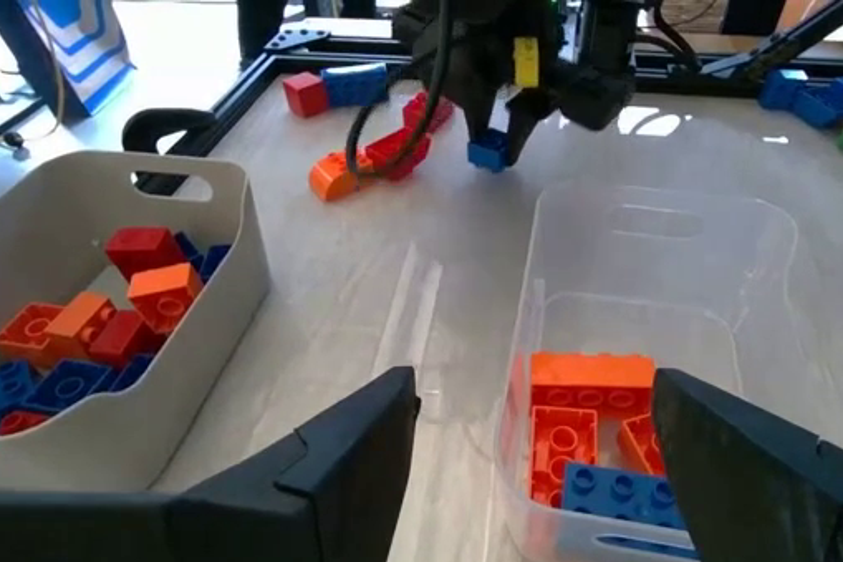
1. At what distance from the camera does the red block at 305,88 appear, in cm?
51.9
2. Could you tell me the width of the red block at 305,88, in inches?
1.6
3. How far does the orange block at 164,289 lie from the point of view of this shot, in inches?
11.7
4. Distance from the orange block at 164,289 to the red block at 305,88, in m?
0.300
